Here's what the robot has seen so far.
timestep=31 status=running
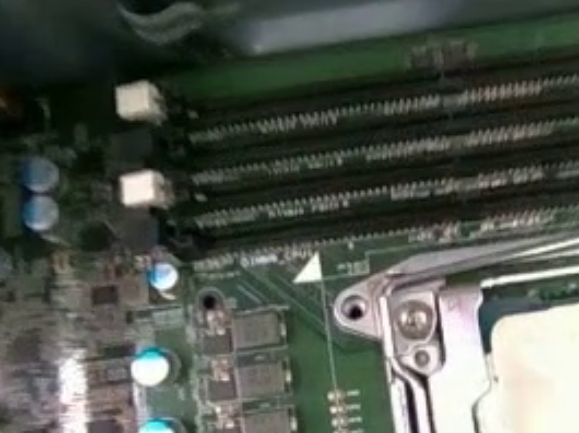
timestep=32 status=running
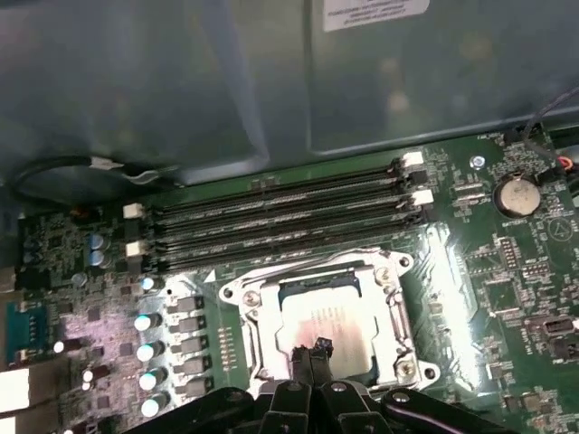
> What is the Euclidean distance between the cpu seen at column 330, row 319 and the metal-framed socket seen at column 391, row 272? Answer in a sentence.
The Euclidean distance from the cpu seen at column 330, row 319 to the metal-framed socket seen at column 391, row 272 measures 3.9 centimeters.
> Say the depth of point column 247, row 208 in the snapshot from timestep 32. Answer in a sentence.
The range from the camera to point column 247, row 208 in the snapshot from timestep 32 is 19.8 centimeters.
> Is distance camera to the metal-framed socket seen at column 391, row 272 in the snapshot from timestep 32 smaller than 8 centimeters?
No
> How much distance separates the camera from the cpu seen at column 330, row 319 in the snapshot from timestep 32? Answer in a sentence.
The camera depth at the cpu seen at column 330, row 319 in the snapshot from timestep 32 is 17.9 centimeters.
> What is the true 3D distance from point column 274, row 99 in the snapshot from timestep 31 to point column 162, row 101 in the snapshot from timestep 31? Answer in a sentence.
The segment joining point column 274, row 99 in the snapshot from timestep 31 and point column 162, row 101 in the snapshot from timestep 31 has a length of 2.6 centimeters.
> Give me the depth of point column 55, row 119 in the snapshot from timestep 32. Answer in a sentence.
The range from the camera to point column 55, row 119 in the snapshot from timestep 32 is 12.6 centimeters.
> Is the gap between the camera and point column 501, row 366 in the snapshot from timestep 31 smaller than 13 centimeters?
No
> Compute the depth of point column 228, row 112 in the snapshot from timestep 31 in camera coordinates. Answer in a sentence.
The range from the camera to point column 228, row 112 in the snapshot from timestep 31 is 20.4 centimeters.
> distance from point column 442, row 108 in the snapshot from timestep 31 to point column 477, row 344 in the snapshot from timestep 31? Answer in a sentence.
The distance separating point column 442, row 108 in the snapshot from timestep 31 and point column 477, row 344 in the snapshot from timestep 31 is roughly 5.5 centimeters.
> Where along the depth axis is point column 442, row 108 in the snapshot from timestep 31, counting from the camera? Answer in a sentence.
The range from the camera to point column 442, row 108 in the snapshot from timestep 31 is 19.9 centimeters.
